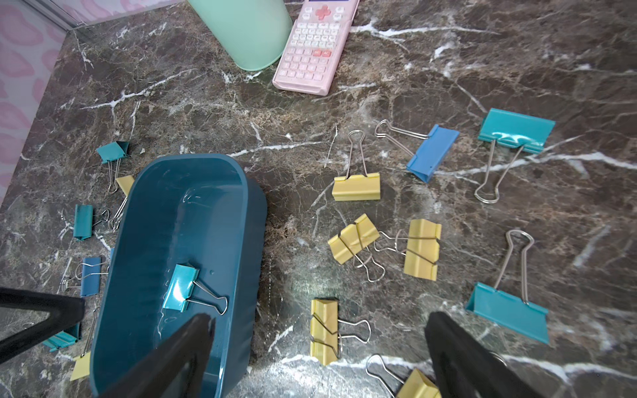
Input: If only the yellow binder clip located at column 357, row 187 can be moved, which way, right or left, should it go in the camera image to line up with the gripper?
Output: left
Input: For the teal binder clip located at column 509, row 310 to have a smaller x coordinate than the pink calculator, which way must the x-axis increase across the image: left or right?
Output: left
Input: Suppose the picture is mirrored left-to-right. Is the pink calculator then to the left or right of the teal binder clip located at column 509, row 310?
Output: right
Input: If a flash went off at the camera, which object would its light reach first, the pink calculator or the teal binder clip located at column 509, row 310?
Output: the teal binder clip
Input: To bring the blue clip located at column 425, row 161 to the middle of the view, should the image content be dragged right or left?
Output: left
